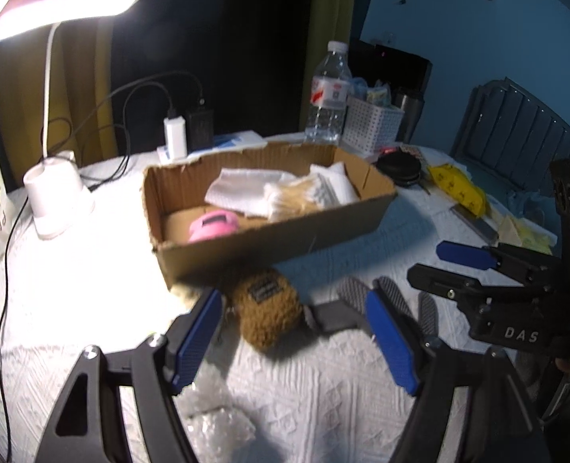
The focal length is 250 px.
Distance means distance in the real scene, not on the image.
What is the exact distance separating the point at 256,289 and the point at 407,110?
55.8 centimetres

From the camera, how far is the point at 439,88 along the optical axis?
4.901 feet

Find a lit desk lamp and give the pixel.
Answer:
[54,196]

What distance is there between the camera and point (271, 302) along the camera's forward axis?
17.7 cm

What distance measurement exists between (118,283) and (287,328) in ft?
0.547

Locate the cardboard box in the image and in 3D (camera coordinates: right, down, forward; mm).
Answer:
[277,248], at (-7, 15, 218)

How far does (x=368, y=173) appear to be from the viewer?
299mm

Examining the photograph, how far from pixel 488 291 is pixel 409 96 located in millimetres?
548

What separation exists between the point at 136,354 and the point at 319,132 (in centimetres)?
42.2

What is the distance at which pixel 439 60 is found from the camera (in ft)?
4.442

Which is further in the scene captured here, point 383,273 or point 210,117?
point 210,117

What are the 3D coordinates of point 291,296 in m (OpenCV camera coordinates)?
(0.005, 0.051, 0.185)

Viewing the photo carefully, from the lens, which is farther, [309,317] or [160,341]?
[309,317]

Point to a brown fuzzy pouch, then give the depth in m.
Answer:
[267,311], 0.171 m

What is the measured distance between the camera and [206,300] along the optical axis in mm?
99

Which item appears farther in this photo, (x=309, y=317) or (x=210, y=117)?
(x=210, y=117)

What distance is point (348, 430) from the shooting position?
129 millimetres

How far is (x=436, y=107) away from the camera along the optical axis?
160.7 centimetres

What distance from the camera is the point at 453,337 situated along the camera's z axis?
0.625 feet

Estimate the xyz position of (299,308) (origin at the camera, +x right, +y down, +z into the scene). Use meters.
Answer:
(0.011, 0.060, 0.182)
